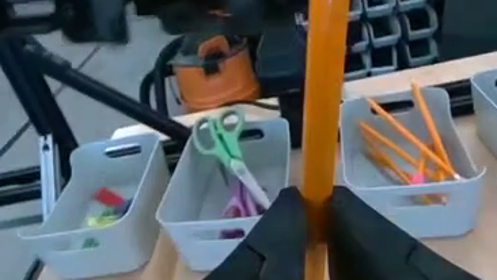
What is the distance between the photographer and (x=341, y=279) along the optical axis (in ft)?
0.276

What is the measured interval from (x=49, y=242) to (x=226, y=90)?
1830 mm

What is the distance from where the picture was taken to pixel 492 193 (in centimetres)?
48.7

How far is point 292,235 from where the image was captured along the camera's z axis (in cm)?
7.7

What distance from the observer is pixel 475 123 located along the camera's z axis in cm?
57.6

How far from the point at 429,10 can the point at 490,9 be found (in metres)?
0.320

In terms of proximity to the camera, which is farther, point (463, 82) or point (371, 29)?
point (371, 29)

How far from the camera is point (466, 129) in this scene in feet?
1.967

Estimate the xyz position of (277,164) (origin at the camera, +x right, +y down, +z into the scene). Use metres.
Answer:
(0.041, 0.035, 0.614)

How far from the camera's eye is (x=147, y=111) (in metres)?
0.641

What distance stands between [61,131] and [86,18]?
20.12 inches

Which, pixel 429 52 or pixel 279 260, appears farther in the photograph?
pixel 429 52

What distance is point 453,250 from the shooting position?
437mm

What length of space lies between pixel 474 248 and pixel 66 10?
1.392 feet

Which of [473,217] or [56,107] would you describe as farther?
[56,107]

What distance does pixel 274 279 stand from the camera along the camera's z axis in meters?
0.062

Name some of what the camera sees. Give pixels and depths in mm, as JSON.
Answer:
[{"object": "pencil", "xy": [325, 74], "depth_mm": 87}]

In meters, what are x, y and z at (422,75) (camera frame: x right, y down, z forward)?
(0.302, -0.111, 0.741)
